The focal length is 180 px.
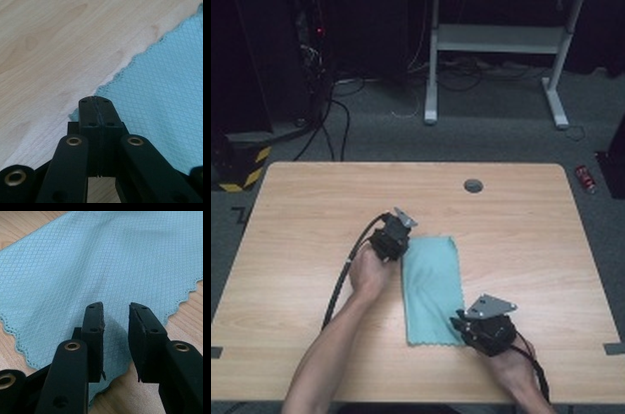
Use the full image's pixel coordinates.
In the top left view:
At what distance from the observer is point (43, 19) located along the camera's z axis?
155 millimetres

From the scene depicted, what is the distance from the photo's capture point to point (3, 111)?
124mm

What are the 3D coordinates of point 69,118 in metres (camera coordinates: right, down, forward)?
(-0.022, 0.011, 0.119)

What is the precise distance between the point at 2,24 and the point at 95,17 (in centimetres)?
8.6

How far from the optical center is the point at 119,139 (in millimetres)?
78

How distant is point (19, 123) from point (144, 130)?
8.1 cm

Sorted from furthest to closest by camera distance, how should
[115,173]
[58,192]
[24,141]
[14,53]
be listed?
[14,53]
[24,141]
[115,173]
[58,192]

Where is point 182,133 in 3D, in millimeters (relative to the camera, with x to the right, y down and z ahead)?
(46, 19, 113)

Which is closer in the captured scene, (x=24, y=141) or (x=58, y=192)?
(x=58, y=192)

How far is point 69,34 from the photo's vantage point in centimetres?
14.7

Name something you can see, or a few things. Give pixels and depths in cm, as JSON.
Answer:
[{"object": "cloth", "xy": [192, 96], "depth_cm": 12.1}]

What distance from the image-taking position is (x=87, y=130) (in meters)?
0.08

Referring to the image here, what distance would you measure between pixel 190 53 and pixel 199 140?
0.192 ft

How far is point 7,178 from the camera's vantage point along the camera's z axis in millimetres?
53

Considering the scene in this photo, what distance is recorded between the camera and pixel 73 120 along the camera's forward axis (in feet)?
0.36

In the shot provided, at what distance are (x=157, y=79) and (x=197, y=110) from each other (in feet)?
0.10

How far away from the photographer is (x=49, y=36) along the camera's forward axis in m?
0.15
